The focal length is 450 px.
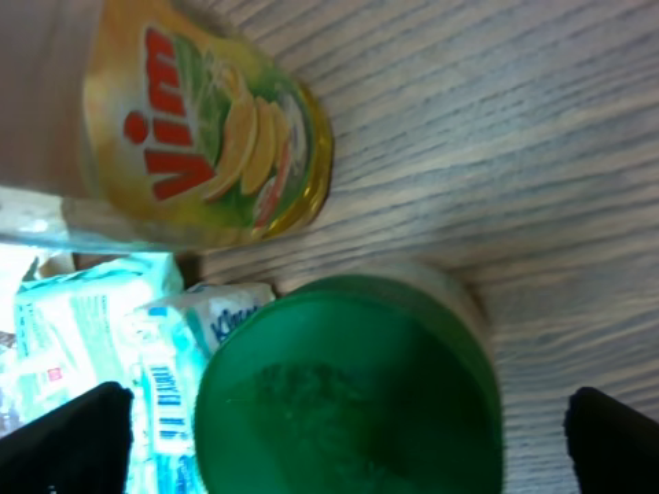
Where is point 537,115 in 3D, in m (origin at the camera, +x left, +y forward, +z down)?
(-0.073, 0.151, -0.046)

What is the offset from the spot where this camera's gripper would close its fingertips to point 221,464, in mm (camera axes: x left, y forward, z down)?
(29, 1, 12)

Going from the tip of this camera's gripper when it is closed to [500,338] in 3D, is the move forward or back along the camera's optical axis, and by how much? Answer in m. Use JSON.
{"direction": "forward", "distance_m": 0.063}

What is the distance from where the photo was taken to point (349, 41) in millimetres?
170

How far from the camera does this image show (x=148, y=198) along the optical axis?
0.290ft

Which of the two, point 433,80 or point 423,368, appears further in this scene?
point 433,80

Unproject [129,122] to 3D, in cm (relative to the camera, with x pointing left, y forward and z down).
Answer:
(3.4, 7.7, -2.1)

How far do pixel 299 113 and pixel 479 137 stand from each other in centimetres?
6.5

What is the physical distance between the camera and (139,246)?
10.4 centimetres

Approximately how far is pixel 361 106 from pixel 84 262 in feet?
0.48

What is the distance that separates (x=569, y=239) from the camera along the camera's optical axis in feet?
0.49

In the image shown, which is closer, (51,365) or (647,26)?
(647,26)

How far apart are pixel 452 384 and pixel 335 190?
0.11m

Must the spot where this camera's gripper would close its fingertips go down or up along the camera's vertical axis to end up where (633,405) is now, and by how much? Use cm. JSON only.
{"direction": "down", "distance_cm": 2.0}

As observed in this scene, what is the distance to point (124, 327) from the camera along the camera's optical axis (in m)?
0.17

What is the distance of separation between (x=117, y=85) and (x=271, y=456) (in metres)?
0.07

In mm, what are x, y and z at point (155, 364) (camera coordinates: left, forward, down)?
(55, 145, 37)

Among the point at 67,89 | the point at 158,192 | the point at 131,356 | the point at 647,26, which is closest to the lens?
the point at 67,89

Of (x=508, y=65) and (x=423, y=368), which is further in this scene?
(x=508, y=65)

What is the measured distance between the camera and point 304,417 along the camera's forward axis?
0.291 feet

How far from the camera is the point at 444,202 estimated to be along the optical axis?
0.531 ft

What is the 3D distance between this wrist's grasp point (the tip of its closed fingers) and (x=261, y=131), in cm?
7.4

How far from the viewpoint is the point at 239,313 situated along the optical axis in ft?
0.51

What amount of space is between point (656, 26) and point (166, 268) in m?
0.19

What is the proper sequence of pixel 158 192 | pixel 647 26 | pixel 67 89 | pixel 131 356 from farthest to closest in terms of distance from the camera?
pixel 131 356 > pixel 647 26 > pixel 158 192 > pixel 67 89

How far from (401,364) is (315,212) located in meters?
0.10

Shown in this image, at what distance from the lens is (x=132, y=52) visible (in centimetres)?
7.4
